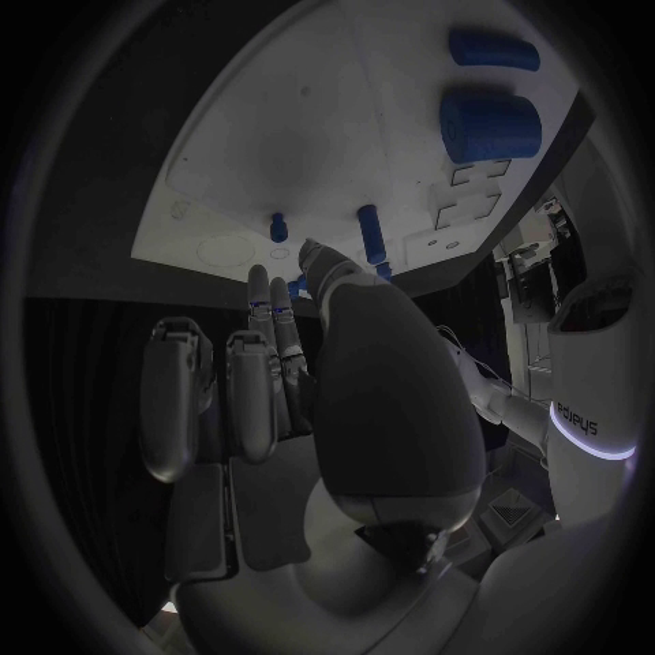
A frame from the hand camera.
Operator: What distance separates pixel (463,304) from the camera?
a. 1191 millimeters b. 1782 millimeters
Robot: a
Operator: Is pixel (314,229) in excess of 100 millimeters from the lens?
a. Yes b. No
Robot: a
Operator: Depth to pixel (483,329), please.
a. 414 millimeters b. 257 millimeters c. 668 millimeters d. 1078 millimeters
Robot: d
Operator: Would you say pixel (438,164) or pixel (463,302) is farther from the camera?
a. pixel (463,302) b. pixel (438,164)
Robot: a
Operator: Tell me which of pixel (344,165) and pixel (429,251) is more distant from the lens.
a. pixel (429,251) b. pixel (344,165)
Robot: a
